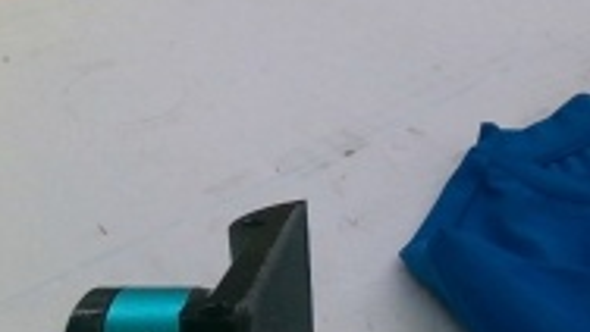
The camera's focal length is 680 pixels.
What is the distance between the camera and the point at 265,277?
85 millimeters
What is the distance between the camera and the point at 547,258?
217 millimeters
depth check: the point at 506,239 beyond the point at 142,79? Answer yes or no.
No
